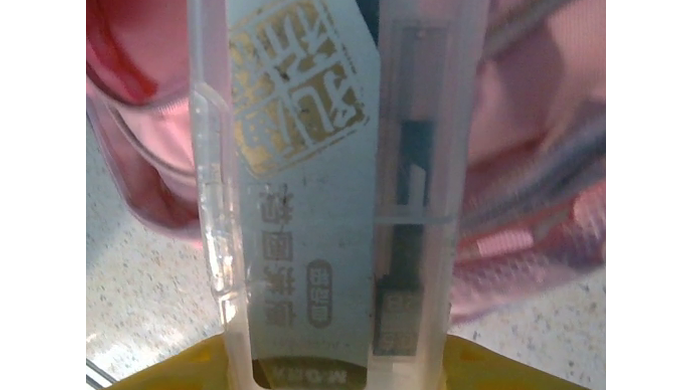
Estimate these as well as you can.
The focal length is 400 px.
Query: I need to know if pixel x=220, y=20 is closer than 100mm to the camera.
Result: Yep.
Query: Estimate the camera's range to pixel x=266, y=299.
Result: About 72mm from the camera.
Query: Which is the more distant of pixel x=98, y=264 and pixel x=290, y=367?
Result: Pixel x=98, y=264, by depth.
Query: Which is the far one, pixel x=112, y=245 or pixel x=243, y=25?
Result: Pixel x=112, y=245, by depth.
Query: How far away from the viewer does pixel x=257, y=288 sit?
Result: Maybe 71mm.
